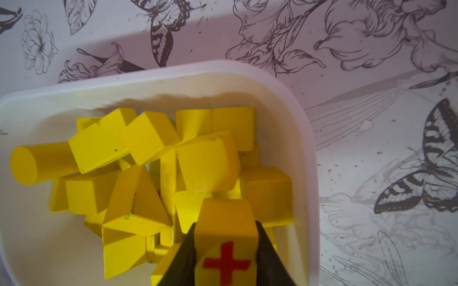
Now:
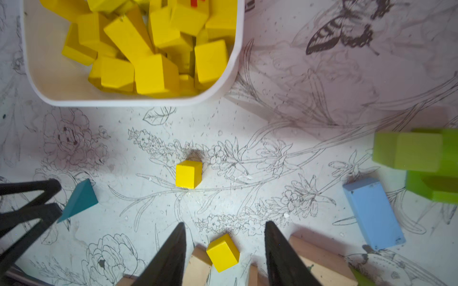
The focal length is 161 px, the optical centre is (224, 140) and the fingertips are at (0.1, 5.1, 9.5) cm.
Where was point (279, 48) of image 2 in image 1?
[337, 202]
